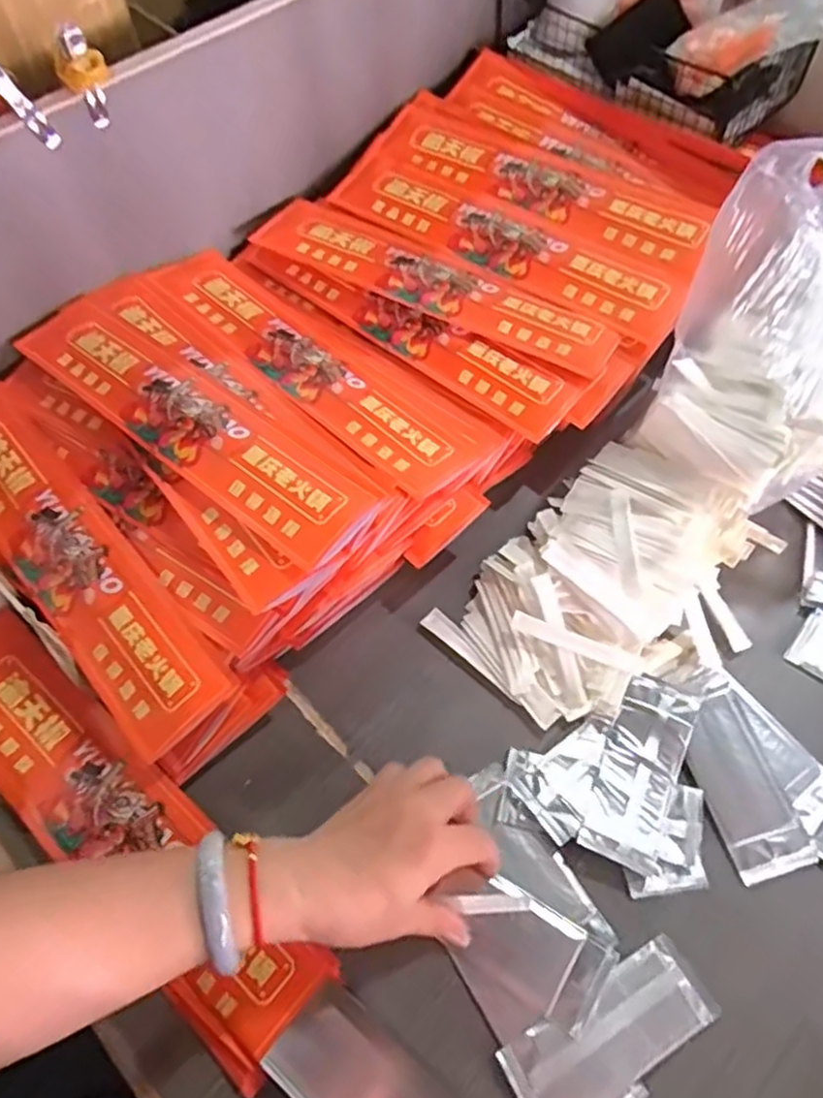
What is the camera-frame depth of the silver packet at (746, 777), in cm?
45.0
